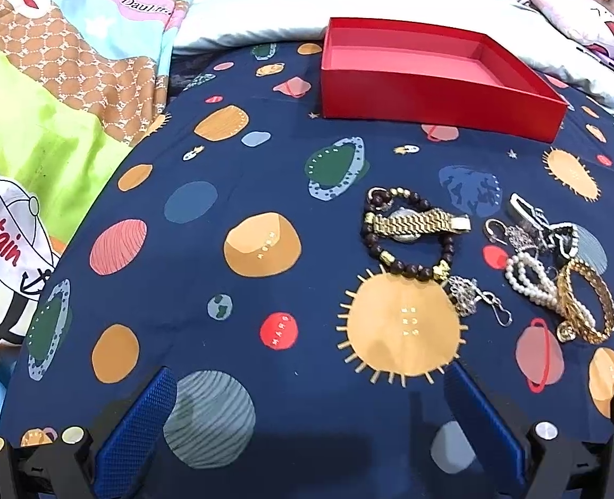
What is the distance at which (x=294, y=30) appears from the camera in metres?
0.404

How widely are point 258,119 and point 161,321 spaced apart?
8.04 inches

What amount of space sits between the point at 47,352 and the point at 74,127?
0.842 feet

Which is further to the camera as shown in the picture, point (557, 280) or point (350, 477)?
point (557, 280)

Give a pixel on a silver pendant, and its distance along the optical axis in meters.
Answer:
[467, 295], 0.165 meters

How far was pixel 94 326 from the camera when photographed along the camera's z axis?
164mm

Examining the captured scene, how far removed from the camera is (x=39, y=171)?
23.5 centimetres

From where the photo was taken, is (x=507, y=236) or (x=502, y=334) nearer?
(x=502, y=334)

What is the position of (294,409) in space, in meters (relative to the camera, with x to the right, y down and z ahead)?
(-0.006, 0.071, 0.134)

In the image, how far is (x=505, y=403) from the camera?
0.248 feet

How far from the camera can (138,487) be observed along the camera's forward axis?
108 millimetres

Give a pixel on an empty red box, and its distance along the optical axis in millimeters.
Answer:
(435,77), 228 millimeters

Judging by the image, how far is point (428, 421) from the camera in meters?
0.126

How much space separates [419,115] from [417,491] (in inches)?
10.87

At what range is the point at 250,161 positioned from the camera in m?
0.246

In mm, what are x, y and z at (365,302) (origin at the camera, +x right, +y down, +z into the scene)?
(31, 27, 167)

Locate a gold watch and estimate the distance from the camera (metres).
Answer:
(413, 226), 0.187 metres

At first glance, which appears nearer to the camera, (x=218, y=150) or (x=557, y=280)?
(x=557, y=280)

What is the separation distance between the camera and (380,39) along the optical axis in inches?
15.65

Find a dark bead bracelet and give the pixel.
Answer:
(408, 263)

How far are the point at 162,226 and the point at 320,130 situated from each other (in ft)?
0.494

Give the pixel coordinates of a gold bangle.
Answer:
(589, 300)
